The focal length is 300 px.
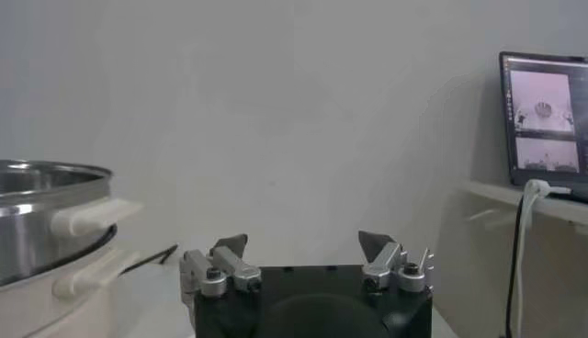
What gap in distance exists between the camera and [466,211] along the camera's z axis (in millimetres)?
659

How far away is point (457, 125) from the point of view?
63.4 centimetres

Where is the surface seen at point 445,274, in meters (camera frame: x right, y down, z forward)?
(0.338, 0.226, 0.680)

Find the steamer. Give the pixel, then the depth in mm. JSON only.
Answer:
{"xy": [37, 220], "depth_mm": 268}

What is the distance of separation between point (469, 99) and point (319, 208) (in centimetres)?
38.7

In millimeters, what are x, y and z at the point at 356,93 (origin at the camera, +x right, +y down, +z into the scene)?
(125, -166, 619)

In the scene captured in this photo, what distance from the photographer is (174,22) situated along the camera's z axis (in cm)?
58.8

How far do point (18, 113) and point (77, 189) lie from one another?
473 millimetres

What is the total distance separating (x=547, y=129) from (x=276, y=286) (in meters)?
0.639

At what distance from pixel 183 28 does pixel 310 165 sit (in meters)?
0.371

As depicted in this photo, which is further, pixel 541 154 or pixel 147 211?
pixel 147 211

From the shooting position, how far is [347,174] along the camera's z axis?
0.643 metres

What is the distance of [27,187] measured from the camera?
0.423 meters

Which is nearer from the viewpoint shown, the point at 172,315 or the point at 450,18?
the point at 172,315

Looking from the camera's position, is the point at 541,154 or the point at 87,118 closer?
the point at 541,154

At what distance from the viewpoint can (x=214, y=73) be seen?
60.5 cm

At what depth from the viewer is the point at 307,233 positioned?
0.657 m

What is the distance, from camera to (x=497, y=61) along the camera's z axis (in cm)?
61.9
